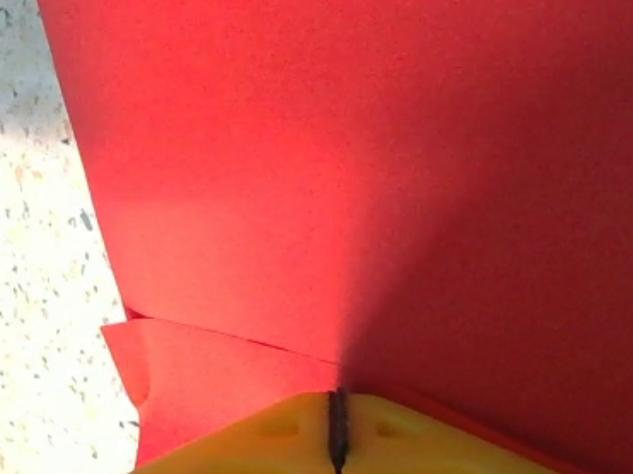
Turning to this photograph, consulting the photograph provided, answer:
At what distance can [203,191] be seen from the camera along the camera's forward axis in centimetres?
10.5

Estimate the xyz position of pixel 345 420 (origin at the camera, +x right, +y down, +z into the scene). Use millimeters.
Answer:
(3, 22, 82)

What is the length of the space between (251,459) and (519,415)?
30 millimetres

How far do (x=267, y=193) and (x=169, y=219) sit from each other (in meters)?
0.026

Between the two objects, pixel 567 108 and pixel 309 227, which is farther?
pixel 309 227

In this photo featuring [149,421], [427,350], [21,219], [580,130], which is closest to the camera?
[580,130]

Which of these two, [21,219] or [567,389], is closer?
[567,389]

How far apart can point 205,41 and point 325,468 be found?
59 mm

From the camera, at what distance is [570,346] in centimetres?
7.0

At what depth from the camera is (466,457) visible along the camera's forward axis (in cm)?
7.2

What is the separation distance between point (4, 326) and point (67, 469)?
1.60 inches

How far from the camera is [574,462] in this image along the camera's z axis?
7.4 centimetres

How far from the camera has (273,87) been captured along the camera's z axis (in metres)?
0.088

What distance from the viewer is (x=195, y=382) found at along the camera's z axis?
122 millimetres

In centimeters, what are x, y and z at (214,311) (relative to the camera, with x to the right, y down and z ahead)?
(-1.7, 1.2, 11.2)

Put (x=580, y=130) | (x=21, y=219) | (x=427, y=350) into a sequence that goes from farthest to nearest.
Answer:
(x=21, y=219) > (x=427, y=350) > (x=580, y=130)

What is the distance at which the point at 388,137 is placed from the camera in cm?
7.7

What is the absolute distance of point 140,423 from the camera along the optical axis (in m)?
0.137

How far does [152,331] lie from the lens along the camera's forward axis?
0.126 meters

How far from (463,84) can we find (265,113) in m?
0.031

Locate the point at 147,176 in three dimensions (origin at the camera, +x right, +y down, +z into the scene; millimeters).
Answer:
(-29, -10, 114)

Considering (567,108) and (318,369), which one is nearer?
(567,108)

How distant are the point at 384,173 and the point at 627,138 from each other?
0.028 metres
